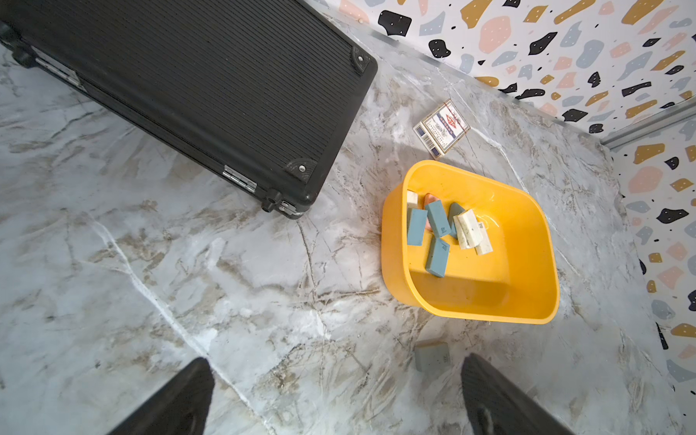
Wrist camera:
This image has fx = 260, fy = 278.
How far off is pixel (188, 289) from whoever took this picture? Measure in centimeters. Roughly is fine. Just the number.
23
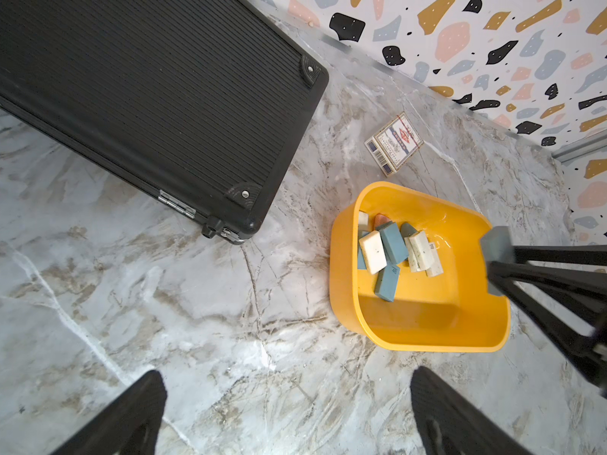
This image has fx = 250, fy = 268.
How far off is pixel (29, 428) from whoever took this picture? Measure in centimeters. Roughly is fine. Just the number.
17
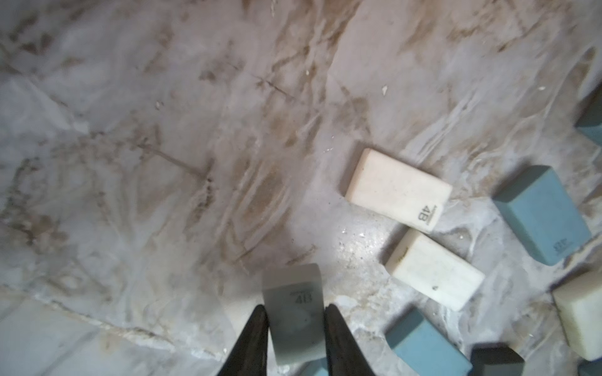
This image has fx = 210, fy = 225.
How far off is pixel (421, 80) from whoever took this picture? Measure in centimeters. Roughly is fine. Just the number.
10
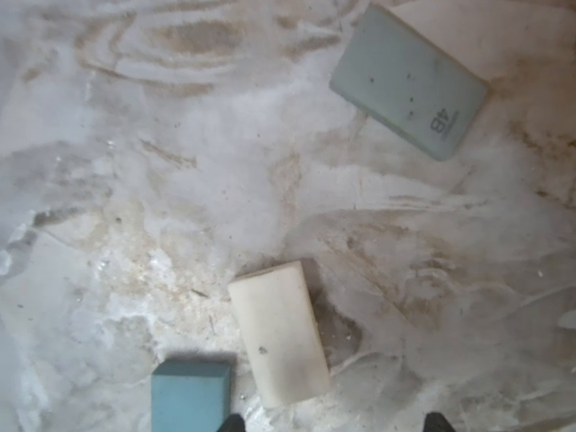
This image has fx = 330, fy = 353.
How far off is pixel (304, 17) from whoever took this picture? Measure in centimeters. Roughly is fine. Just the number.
11
